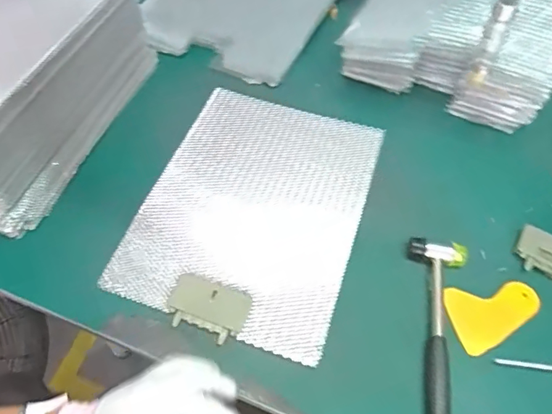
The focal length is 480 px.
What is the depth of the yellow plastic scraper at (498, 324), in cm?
50.9
